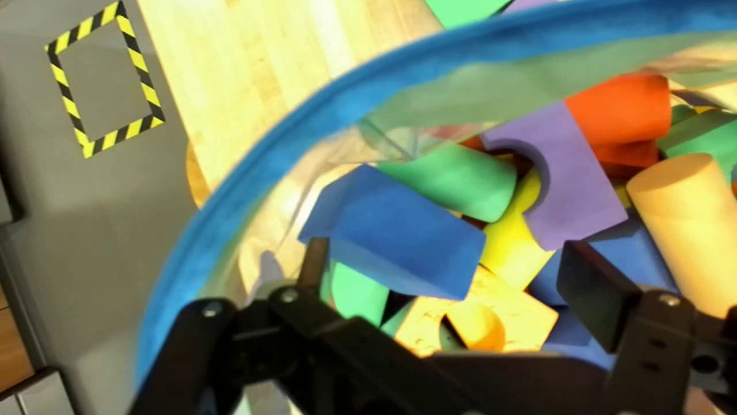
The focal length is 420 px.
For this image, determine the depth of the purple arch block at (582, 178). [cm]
approx. 20 cm
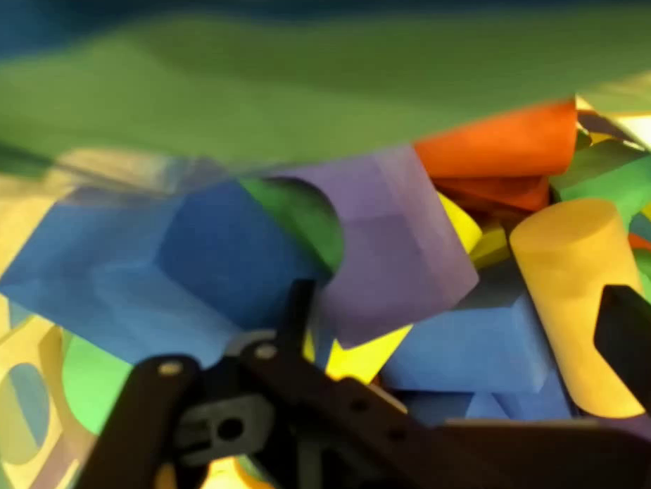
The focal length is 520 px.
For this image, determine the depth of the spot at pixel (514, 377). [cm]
approx. 19 cm
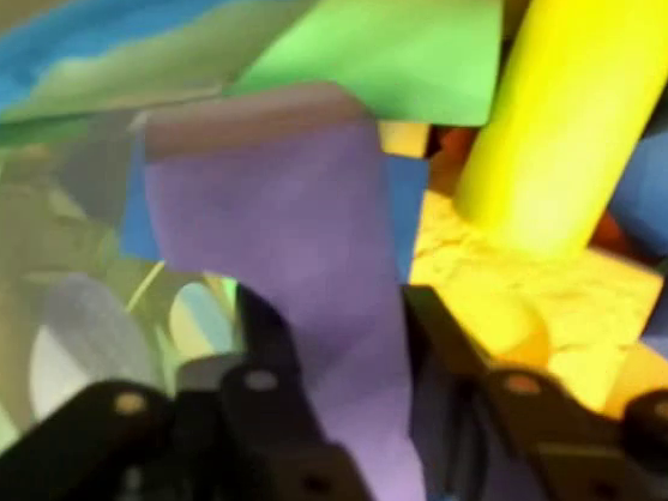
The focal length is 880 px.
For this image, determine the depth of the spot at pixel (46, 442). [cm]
approx. 11 cm
